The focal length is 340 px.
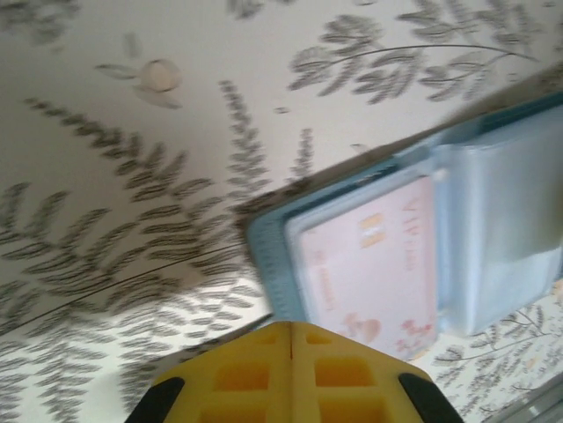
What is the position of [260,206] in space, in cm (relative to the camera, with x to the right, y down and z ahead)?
(-0.7, -0.2, 10.7)

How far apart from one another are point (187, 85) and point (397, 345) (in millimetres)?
134

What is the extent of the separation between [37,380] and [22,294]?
28 millimetres

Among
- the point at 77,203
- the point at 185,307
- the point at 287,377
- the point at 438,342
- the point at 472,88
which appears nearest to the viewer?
the point at 287,377

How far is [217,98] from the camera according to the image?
9.0 centimetres

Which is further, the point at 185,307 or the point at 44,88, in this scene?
the point at 185,307

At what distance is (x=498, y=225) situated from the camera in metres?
0.14

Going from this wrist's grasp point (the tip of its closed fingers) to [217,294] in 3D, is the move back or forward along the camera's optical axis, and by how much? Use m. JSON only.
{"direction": "forward", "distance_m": 0.018}

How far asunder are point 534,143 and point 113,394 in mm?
172

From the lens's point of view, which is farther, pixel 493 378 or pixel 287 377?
pixel 493 378

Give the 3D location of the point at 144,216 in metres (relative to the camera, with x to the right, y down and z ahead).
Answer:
(-0.038, 0.001, 0.093)

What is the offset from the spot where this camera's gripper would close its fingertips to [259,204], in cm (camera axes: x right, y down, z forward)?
(-0.9, -3.7, 1.3)

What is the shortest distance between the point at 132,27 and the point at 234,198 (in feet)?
0.16

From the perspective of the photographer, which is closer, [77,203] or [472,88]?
[77,203]

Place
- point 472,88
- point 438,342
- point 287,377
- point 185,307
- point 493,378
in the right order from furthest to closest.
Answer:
point 493,378 > point 438,342 > point 472,88 > point 185,307 > point 287,377

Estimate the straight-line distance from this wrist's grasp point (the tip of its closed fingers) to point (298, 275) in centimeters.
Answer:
2.5

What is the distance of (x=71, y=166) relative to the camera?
0.08 m

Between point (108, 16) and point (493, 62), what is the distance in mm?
130

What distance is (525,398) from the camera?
266mm

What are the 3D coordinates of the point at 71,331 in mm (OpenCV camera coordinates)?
(-60, 34, 95)

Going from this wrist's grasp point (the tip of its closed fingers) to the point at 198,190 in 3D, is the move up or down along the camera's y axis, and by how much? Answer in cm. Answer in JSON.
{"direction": "up", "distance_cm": 4.0}

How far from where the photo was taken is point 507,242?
5.69 inches

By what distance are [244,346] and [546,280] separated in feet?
0.56

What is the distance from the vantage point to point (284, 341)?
78 millimetres

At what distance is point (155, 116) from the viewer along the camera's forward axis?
0.280ft

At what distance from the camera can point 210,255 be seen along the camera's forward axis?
0.346 ft

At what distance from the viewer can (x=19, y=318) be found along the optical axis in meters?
0.09
